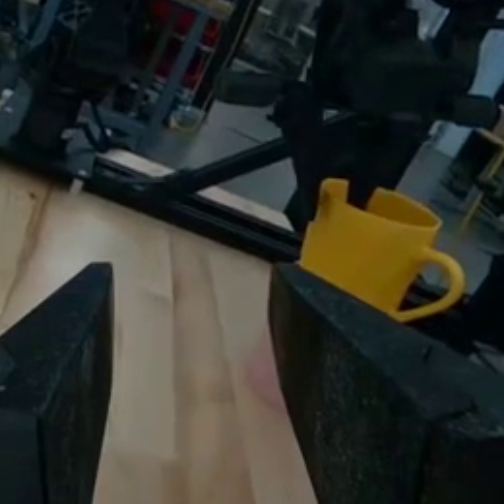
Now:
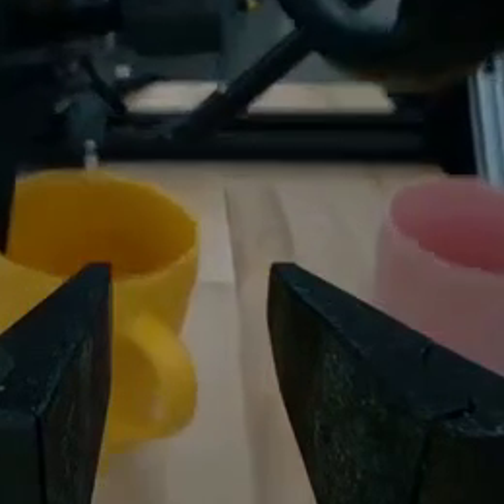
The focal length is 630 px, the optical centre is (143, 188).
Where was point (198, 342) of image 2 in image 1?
[143, 326]
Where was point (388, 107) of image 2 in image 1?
[289, 227]
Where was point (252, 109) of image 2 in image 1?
[199, 194]
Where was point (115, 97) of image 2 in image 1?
[99, 148]
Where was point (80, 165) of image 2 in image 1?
[68, 184]
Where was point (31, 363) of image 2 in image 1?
on the gripper
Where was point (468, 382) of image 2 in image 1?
on the gripper
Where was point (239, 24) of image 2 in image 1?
[158, 136]
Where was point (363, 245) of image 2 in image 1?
[259, 309]
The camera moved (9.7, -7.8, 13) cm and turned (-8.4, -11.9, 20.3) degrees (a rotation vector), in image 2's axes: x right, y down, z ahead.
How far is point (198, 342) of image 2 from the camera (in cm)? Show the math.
In image 1: (143, 326)
Lens distortion: small
Without the rotation = (143, 326) rotated by (8.4, 11.9, -20.3) degrees = (304, 204)
Disparity in y = 204 - 342 = -138 px
Pixels from centre = 204 - 188 = 16 px
Depth = (focal length * move down - pixels from centre * move ahead) / disparity = (630 * (-7.8) - 16 * 13) / (-138) = (-4914 - 208) / (-138) = -5122 / (-138) = 37.1 cm
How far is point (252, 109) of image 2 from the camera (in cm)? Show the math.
In image 1: (199, 194)
Lens distortion: small
Without the rotation = (199, 194) rotated by (8.4, 11.9, -20.3) degrees = (316, 56)
Disparity in x = 316 - 252 = 64 px
Pixels from centre = 316 - 143 = 173 px
Depth = (focal length * move right - pixels from centre * move ahead) / disparity = (630 * 9.7 - 173 * 13) / 64 = (6111 - 2249) / 64 = 3862 / 64 = 60.3 cm
